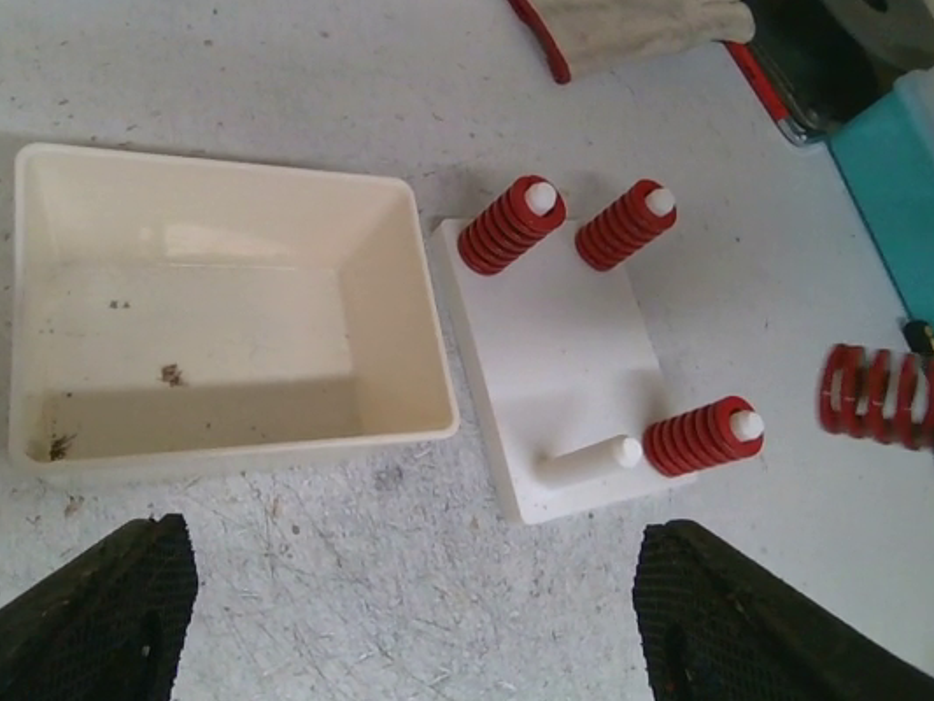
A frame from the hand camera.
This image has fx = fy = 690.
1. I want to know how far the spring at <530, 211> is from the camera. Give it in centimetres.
31.7 cm.
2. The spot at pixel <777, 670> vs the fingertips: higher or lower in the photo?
Lower.
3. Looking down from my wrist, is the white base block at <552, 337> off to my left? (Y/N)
N.
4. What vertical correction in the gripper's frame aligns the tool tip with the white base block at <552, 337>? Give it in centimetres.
9.3 cm down.
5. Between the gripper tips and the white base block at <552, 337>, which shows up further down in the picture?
The gripper tips.
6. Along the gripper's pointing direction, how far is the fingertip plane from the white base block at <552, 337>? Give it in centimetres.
25.3 cm.
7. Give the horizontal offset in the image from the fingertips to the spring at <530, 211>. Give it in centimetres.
4.9 cm right.
